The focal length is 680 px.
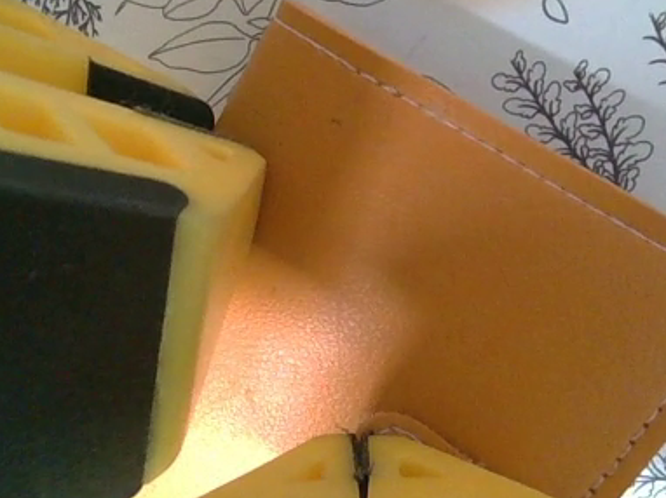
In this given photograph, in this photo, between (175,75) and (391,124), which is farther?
(175,75)

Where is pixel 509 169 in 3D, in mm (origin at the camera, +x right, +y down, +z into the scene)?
(22, -10, 84)

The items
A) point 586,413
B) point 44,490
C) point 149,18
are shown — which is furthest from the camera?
point 149,18

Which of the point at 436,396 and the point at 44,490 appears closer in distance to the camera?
the point at 44,490

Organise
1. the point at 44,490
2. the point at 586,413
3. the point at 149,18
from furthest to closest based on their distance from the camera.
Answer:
the point at 149,18 → the point at 586,413 → the point at 44,490

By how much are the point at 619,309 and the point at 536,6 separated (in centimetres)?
4.3

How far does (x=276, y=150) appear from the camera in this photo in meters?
0.094

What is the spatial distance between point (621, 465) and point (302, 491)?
0.138ft

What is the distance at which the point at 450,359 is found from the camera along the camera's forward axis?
9.1 cm

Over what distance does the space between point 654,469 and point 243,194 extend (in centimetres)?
7.8

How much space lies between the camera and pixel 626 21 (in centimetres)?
9.0

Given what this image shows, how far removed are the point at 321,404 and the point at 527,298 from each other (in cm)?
3.4

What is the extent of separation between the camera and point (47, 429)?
61 millimetres

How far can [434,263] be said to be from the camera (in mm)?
89

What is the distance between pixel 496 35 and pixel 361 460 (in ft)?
0.199

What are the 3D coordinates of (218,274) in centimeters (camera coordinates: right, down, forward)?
(-1.1, 0.2, 6.9)

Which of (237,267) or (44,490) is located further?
(237,267)

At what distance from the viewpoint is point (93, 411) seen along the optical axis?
0.209 feet

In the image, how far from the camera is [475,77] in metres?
0.098

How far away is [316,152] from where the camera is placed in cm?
9.2

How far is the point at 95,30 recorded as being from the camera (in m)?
0.114

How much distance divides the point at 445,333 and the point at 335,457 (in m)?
0.021

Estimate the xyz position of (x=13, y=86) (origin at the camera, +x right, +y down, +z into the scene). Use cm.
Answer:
(-3.0, -1.5, 6.3)
